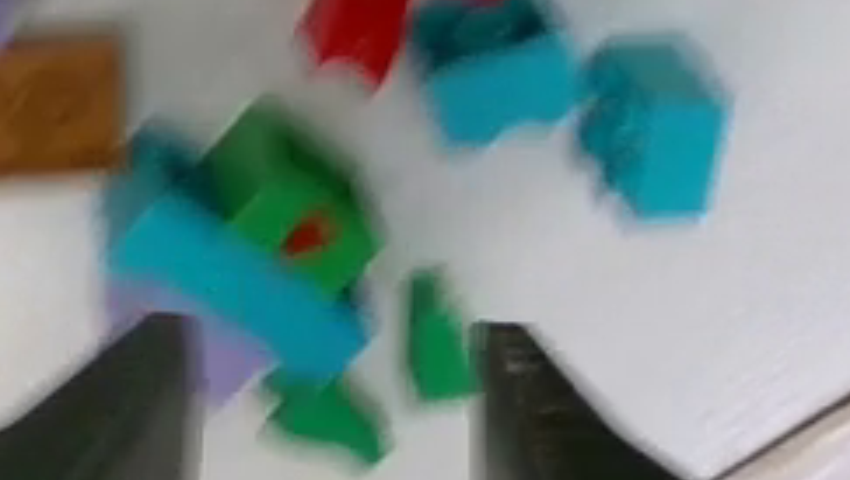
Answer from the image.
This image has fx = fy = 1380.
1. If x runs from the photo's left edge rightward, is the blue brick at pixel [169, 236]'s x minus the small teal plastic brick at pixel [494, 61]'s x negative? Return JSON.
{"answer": "yes"}
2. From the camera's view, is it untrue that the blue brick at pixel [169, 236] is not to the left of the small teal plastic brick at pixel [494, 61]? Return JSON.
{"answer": "yes"}
